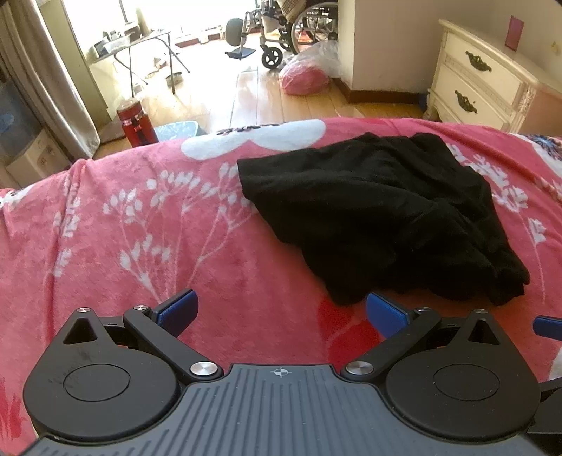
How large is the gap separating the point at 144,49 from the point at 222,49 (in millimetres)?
711

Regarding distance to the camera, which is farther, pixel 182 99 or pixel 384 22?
pixel 182 99

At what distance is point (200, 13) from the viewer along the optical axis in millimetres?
1903

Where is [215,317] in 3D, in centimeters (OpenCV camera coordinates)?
(-5.7, 7.4, 21.0)

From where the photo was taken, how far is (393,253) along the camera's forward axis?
0.190m

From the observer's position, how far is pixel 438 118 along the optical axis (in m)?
1.010

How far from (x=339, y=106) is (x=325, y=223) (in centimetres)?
118.9

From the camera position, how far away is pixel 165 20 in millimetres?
1842

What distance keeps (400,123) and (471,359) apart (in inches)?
14.01

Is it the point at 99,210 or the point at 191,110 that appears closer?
the point at 99,210

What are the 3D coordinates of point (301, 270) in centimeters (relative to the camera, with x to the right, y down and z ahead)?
(1.6, 3.5, 22.7)

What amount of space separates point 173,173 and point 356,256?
236 millimetres

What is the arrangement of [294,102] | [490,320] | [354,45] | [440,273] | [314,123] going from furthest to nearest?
[294,102] → [354,45] → [314,123] → [440,273] → [490,320]

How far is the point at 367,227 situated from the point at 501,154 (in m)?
0.283

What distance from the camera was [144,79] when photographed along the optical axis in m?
1.749

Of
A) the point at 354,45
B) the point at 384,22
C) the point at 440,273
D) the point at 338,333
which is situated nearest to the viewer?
the point at 440,273

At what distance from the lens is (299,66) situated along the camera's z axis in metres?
1.207

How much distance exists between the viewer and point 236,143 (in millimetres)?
322

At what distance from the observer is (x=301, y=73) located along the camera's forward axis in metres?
1.200

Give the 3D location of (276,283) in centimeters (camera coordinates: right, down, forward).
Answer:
(-0.5, 4.6, 22.2)

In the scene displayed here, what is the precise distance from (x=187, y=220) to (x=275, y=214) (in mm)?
98

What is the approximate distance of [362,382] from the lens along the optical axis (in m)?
0.057

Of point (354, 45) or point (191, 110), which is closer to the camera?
point (354, 45)
